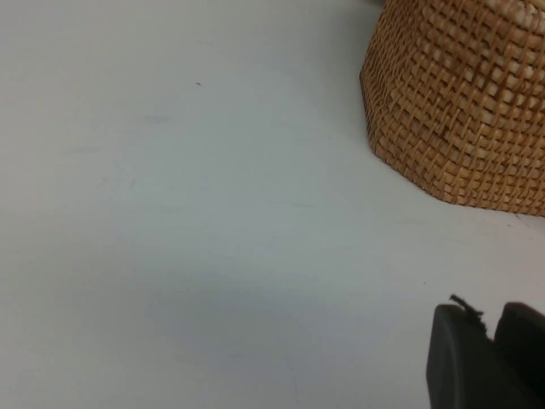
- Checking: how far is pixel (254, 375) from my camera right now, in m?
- 0.216 m
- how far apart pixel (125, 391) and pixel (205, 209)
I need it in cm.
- 10.5 cm
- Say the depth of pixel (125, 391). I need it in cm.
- 20.1 cm
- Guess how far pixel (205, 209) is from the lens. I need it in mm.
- 277 mm
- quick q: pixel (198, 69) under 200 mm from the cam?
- No
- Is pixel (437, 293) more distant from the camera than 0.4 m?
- No
